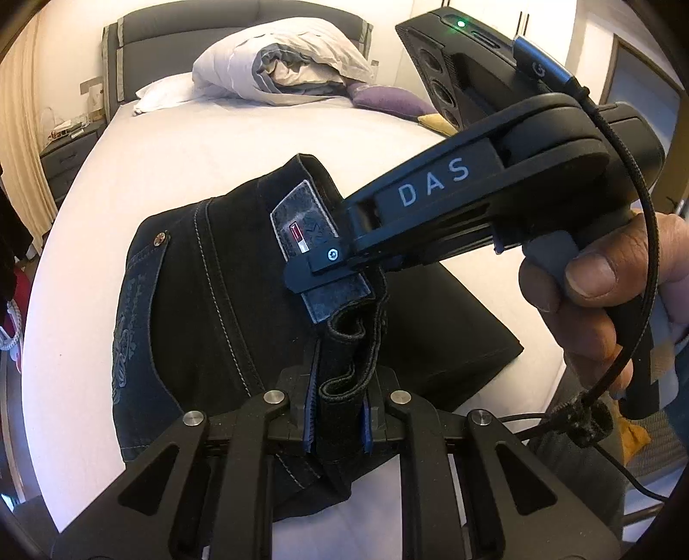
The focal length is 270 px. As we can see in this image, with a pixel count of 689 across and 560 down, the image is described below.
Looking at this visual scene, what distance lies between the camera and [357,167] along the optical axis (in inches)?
21.33

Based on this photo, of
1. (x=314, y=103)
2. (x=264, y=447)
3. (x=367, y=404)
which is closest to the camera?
(x=264, y=447)

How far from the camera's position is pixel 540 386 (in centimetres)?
24.1

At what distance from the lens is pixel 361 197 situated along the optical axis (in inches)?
3.54

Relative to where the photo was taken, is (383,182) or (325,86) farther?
(325,86)

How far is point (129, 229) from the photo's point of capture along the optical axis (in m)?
0.307

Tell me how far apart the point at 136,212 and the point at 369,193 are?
1.402 ft

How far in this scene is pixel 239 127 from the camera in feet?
2.134

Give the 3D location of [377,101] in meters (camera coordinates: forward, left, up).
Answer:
(0.972, -0.168, 0.778)

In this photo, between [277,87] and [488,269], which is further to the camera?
[277,87]

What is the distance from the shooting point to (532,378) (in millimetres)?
248

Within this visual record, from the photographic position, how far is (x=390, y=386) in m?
0.090

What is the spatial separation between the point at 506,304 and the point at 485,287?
0.040 m

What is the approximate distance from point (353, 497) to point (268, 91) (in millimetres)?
1143

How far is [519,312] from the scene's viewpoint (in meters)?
0.320

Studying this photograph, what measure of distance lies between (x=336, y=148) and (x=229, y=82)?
2.066ft

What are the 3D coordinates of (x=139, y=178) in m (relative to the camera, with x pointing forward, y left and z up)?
(0.407, 0.406, 0.207)

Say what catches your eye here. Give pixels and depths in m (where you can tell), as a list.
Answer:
- grey headboard (193, 17)
- white bed (215, 142): 0.553 m
- pants (206, 301)
- rivet (161, 239)
